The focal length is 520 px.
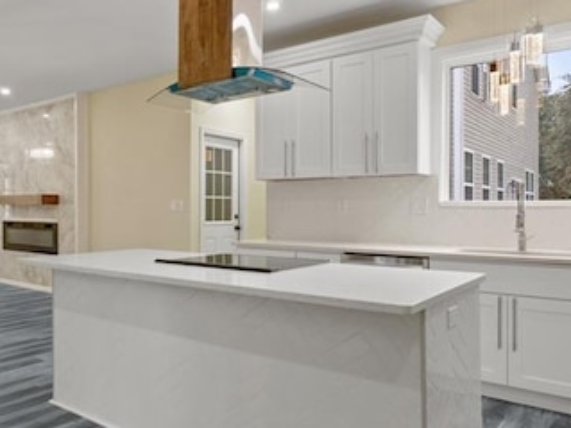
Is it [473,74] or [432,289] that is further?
[473,74]

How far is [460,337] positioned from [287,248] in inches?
79.4

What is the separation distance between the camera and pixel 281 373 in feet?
7.14

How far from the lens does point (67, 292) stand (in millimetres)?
2982

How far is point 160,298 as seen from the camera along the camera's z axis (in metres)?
2.54

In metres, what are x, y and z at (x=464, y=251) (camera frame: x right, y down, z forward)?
(1.16, 0.25, 3.72)

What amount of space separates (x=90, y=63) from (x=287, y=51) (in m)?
2.32

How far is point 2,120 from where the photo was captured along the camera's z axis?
7.80m

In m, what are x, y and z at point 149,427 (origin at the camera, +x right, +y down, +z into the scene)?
(-0.71, 1.10, 2.61)

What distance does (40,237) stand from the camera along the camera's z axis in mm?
7151

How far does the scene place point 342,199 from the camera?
15.2 ft

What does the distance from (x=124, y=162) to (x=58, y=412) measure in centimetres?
393

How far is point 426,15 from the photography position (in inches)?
161

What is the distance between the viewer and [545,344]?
131 inches

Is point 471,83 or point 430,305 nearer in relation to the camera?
point 430,305

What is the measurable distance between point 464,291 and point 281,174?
2.56 m

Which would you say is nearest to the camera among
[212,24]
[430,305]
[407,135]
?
[430,305]

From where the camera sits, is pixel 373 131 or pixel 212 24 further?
pixel 373 131

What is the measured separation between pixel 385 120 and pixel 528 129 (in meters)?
0.99

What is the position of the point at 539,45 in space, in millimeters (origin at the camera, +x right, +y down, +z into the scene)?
(1433, -978, 3290)

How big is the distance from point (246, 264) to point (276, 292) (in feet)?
2.40

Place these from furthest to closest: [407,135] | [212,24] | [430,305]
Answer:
[407,135]
[212,24]
[430,305]

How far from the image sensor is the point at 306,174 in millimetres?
4478
